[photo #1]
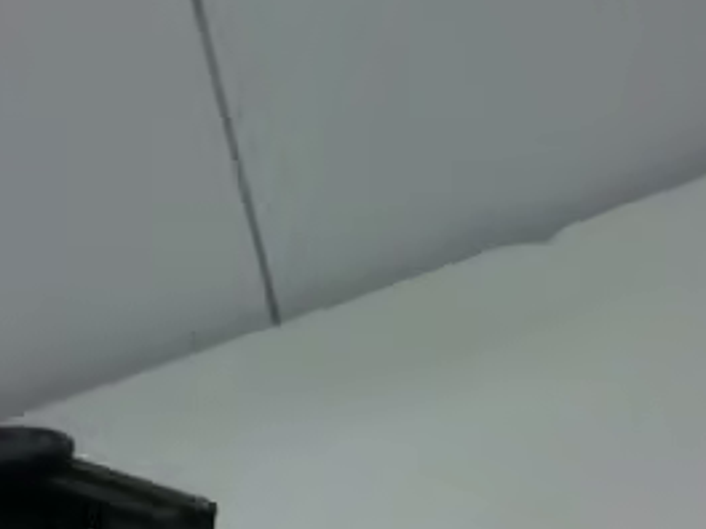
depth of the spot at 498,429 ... 681 millimetres
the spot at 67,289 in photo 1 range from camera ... 866 millimetres
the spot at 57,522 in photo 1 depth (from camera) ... 377 millimetres
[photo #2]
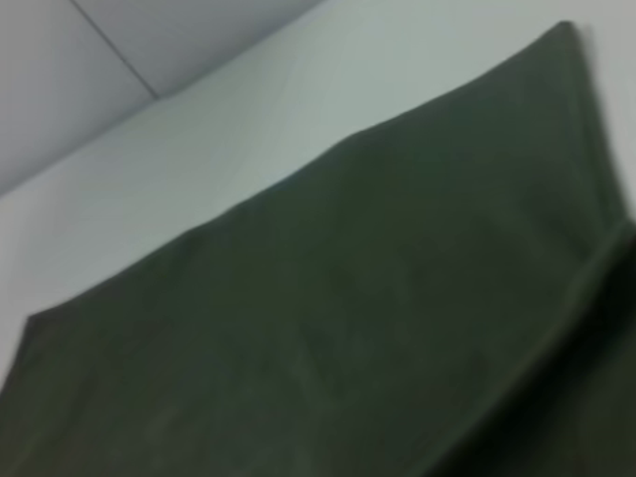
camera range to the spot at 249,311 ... 536 millimetres
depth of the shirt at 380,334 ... 437 millimetres
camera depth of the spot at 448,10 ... 685 millimetres
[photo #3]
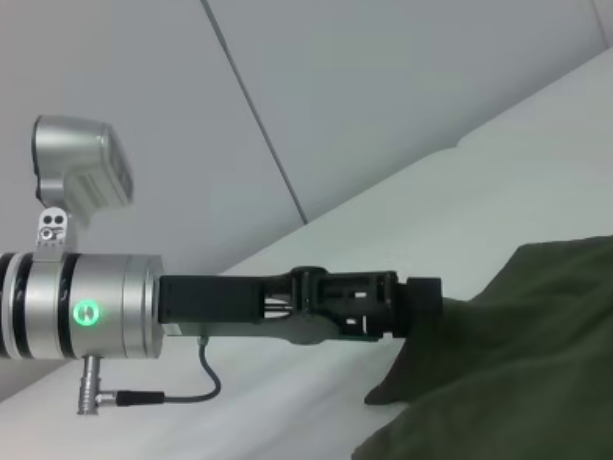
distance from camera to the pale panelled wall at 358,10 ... 891 millimetres
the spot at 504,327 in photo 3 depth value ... 533 millimetres
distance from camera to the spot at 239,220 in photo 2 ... 645 millimetres
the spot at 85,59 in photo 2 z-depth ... 1014 millimetres
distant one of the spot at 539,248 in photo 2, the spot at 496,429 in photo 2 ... the spot at 539,248 in photo 2
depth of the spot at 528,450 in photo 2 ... 328 millimetres
